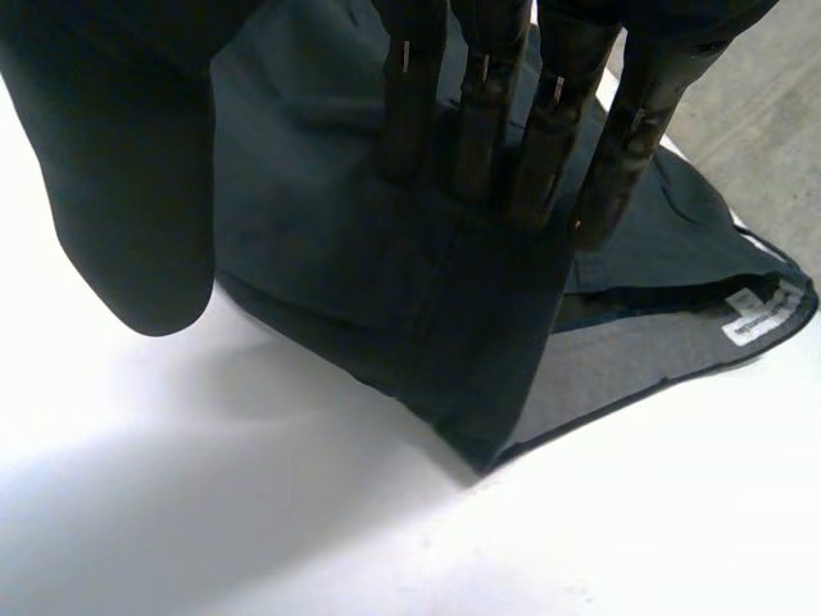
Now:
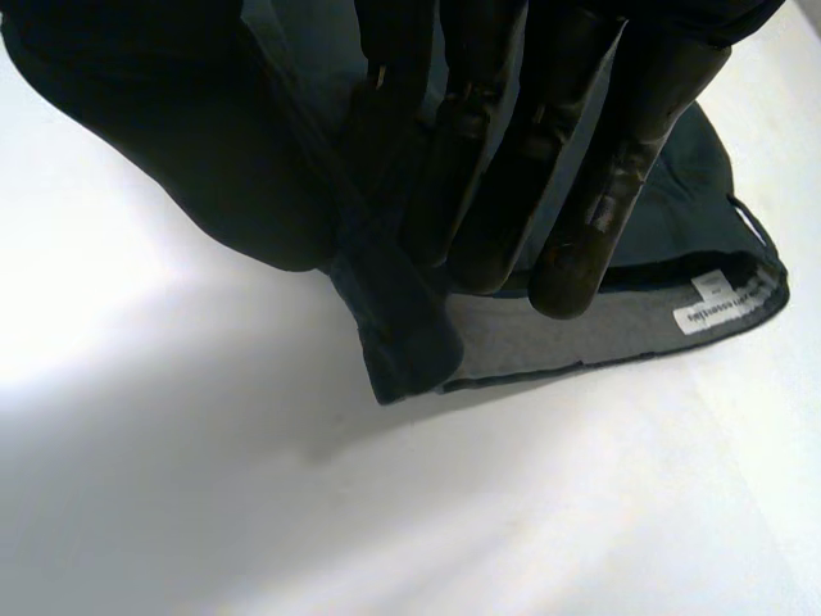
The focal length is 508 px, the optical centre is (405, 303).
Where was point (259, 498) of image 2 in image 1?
out of view
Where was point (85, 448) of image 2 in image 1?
out of view
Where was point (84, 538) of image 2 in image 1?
out of view
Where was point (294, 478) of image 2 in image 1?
out of view
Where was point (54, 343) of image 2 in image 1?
out of view
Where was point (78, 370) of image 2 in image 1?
out of view
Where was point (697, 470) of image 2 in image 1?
out of view
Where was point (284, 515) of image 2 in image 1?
out of view
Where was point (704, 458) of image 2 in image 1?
out of view
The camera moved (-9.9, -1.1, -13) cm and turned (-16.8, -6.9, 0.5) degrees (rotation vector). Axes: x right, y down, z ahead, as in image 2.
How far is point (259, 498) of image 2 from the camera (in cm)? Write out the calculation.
Match in image 1: out of view, so can't triangulate
Estimated depth ≈ 21.3 cm
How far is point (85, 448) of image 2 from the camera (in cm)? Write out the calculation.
Match in image 1: out of view, so can't triangulate
Estimated depth ≈ 20.0 cm
